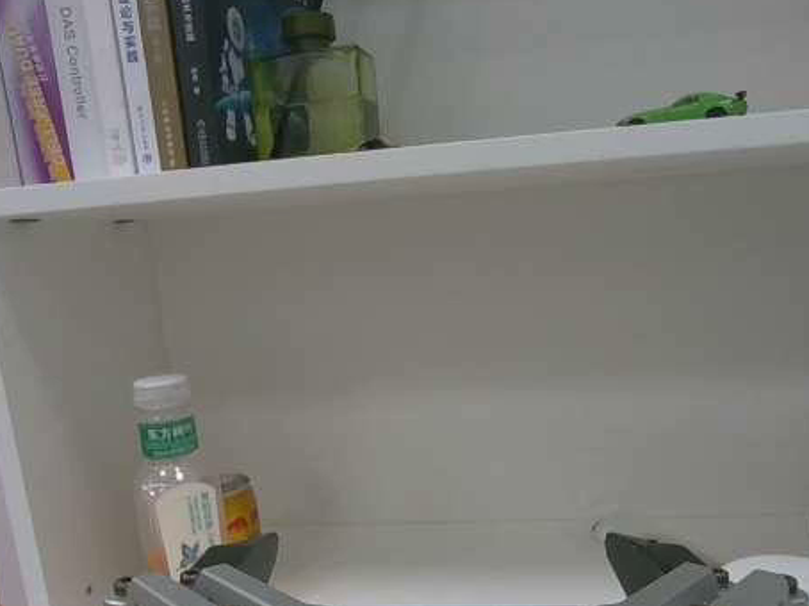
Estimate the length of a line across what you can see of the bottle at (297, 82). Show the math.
True span ≈ 9.5 cm
Endpoints: (252, 87), (374, 76)
Apparent span = √((374 - 252)² + (87 - 76)²) = 122 px
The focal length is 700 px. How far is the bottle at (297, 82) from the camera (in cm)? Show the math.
Distance = focal length × true span / apparent span = 700 × 9.5 / 122 = 54.5 cm
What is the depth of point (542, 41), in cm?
61.3
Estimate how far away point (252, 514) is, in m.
0.616
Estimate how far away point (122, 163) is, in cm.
50.1
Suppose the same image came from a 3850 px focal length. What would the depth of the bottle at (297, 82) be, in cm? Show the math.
Distance = focal length × true span / apparent span = 3850 × 9.5 / 122 = 299.8 cm
